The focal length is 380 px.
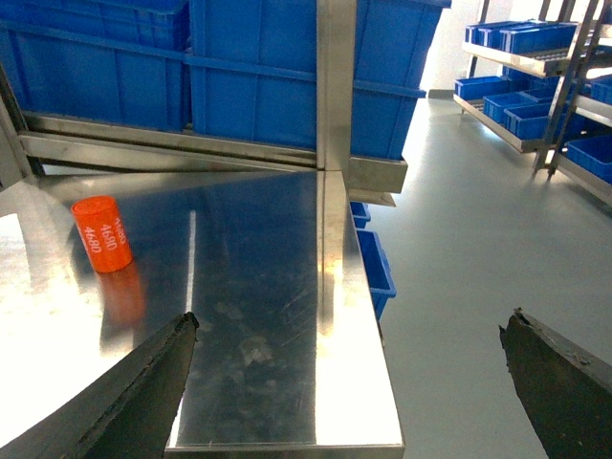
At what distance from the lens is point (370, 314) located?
1.355 feet

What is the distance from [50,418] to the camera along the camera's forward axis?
67 millimetres

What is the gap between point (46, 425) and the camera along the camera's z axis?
6.7 cm

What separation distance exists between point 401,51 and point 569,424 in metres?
0.77

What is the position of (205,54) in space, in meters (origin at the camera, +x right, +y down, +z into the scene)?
(-0.203, -0.351, 0.728)

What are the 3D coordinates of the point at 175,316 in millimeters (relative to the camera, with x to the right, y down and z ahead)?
(-145, 83, 408)

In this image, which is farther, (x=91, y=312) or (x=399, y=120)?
(x=399, y=120)

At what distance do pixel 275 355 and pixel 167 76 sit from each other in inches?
26.80

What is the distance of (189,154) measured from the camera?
77.2cm

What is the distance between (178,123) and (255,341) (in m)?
0.64

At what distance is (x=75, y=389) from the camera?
32.7 centimetres

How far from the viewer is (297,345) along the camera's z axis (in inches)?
14.71

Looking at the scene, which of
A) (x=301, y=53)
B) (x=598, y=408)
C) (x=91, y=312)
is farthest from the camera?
(x=301, y=53)

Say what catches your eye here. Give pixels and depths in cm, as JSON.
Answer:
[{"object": "capacitor", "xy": [101, 233], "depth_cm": 44.6}]

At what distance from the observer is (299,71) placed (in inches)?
29.16

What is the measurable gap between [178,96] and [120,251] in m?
0.48

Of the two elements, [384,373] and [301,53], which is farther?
[301,53]

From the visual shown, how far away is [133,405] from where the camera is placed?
7.6cm
